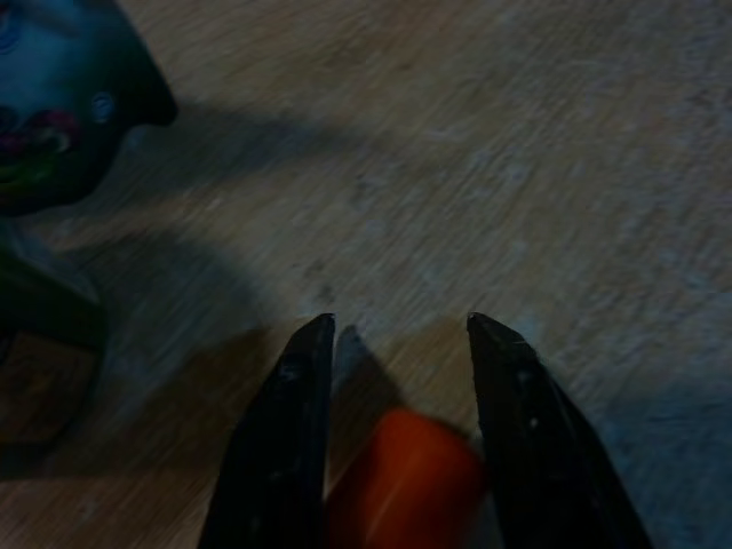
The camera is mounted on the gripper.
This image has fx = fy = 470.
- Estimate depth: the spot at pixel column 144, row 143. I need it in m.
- 0.168 m
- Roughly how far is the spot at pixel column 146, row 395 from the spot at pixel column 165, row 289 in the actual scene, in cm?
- 3.2 cm
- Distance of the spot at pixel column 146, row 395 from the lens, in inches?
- 4.9 in
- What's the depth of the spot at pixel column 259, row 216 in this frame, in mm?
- 148 mm
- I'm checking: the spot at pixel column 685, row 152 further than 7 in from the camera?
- No
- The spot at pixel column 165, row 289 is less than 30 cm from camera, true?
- Yes
